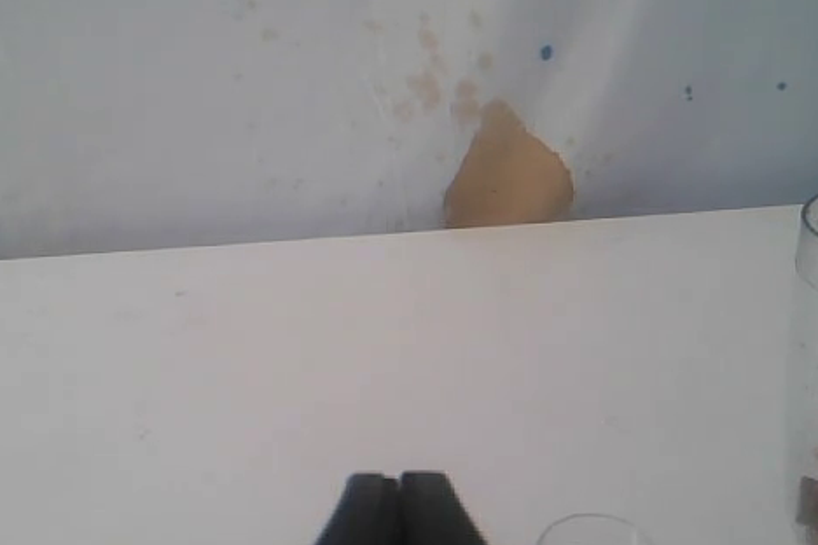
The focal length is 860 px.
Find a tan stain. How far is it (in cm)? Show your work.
Pixel: (511, 182)
Edges: (502, 101), (510, 223)
Span in pixels = sqrt((510 - 502)^2 + (223 - 101)^2) = 122 px
Actual span: about 10.4 cm
Depth = focal length * actual span / span in pixels = 860 * 10.4 / 122 = 73.3 cm
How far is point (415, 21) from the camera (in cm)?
63.2
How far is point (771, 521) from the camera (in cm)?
38.4
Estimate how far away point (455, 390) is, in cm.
49.5
